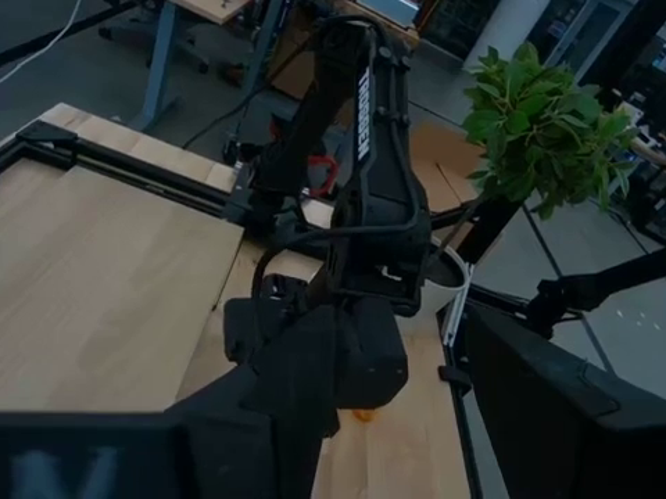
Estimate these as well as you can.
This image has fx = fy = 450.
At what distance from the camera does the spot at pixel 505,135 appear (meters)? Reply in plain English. The spot at pixel 505,135 appears at a camera distance of 0.516 m.
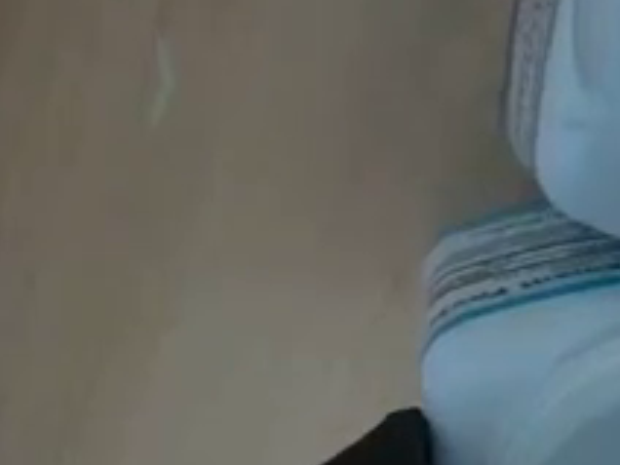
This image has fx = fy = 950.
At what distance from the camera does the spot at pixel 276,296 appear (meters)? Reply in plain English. The spot at pixel 276,296 appears at a camera distance of 0.164 m.
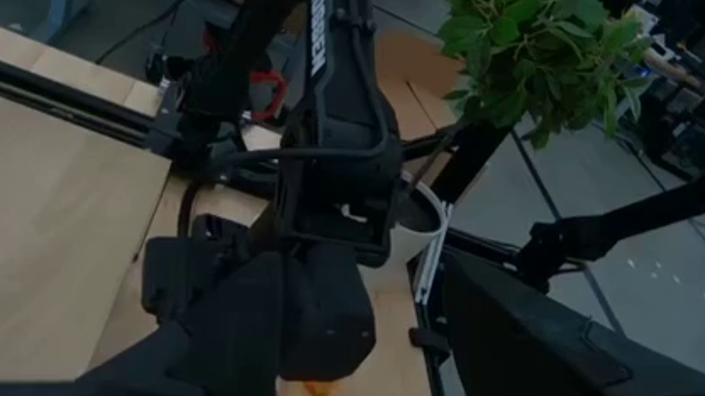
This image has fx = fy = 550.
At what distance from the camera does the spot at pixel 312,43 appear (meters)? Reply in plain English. The spot at pixel 312,43 appears at a camera distance of 0.389 m.
